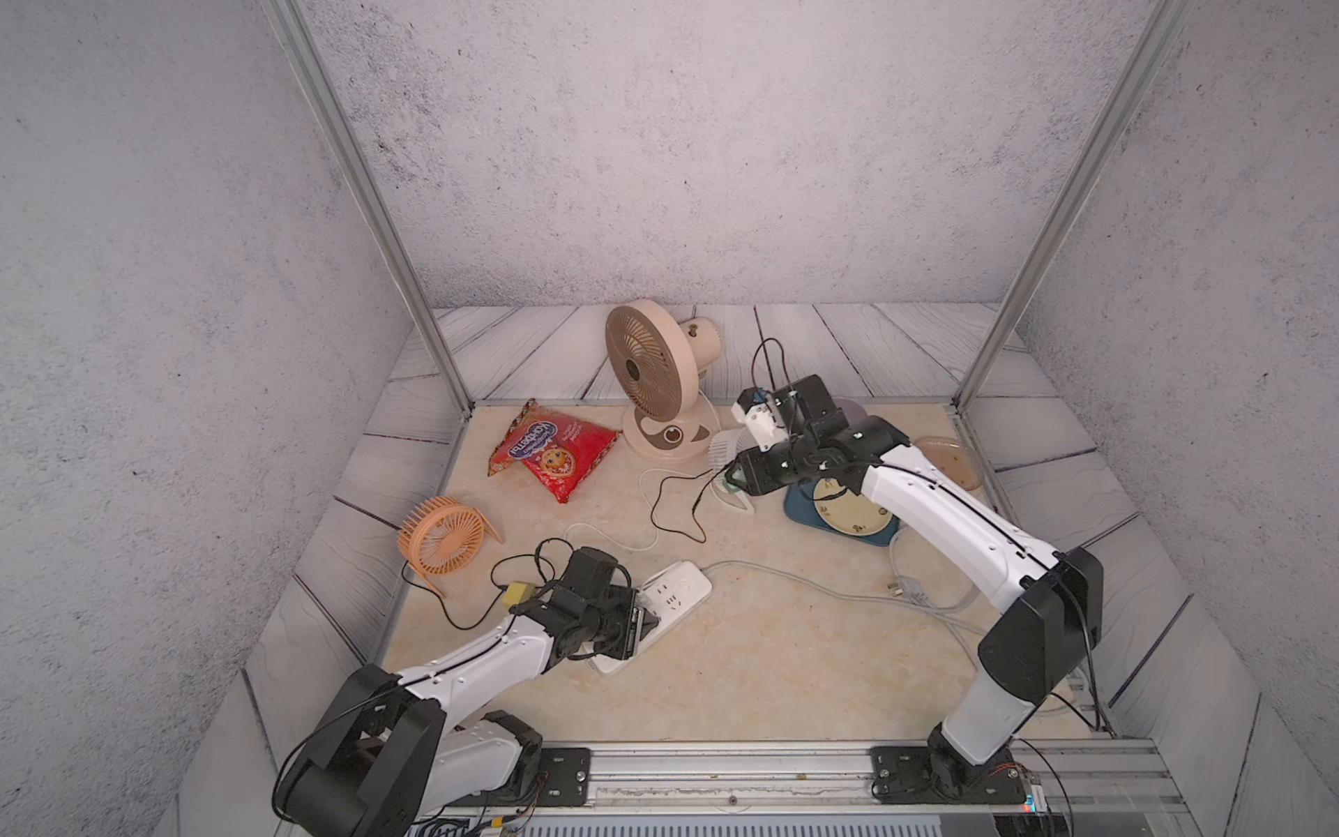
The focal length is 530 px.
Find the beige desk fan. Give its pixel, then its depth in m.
(659, 360), 0.926 m
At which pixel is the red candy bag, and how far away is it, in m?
(561, 450), 1.063 m
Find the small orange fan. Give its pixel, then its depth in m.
(440, 536), 0.895 m
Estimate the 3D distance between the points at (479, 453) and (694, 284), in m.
0.585
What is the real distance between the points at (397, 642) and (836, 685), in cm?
72.4
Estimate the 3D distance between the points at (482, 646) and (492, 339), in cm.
77.2
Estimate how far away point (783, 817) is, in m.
0.726
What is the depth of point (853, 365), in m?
1.202
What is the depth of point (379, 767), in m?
0.415
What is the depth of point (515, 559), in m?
0.979
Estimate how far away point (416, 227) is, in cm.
94.9
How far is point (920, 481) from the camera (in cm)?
53.2
